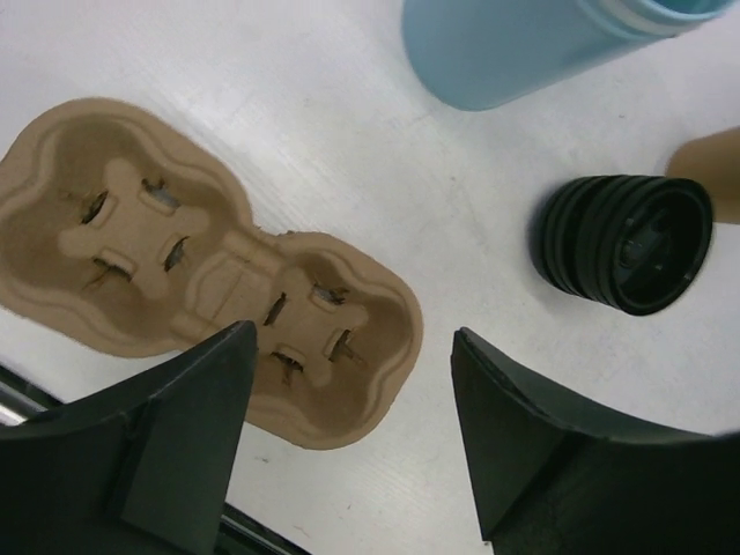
how far away is the spot at <480, 142> from the spot at <102, 221>
(Unit: centimetres)
Answer:
24.6
Report the depth value at the spot at <480, 142>. (Unit: centimetres)
Answer:
32.5
From the camera, how far is the spot at <318, 340>? (Unit: centimetres)
Answer:
27.7
